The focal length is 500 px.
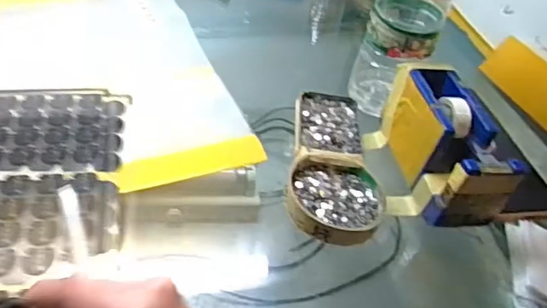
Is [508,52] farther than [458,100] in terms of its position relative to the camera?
Yes

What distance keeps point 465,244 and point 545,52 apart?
0.857 feet

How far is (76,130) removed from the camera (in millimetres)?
466

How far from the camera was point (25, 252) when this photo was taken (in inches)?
14.68

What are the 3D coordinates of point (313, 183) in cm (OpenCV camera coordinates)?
(3.1, 2.4, 47.0)

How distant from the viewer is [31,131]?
1.490 feet

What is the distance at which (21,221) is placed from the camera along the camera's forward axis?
0.388 meters

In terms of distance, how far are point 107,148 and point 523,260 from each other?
35.9 cm

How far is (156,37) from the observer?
1.986ft

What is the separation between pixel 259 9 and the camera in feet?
2.715

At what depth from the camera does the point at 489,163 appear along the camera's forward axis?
42.1 cm

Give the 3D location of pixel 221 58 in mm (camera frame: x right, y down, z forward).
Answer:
(-99, -178, 906)

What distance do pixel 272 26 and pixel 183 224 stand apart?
0.409 m

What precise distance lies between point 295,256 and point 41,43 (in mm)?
411

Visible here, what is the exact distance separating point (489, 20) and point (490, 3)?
2.2 cm

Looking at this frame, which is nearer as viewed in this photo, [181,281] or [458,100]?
[458,100]

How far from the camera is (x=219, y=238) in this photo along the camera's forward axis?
627 mm

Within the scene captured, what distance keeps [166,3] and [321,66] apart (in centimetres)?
35.9

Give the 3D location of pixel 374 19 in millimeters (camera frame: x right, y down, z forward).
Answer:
(93, -132, 494)

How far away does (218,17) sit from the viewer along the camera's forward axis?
2.873 ft
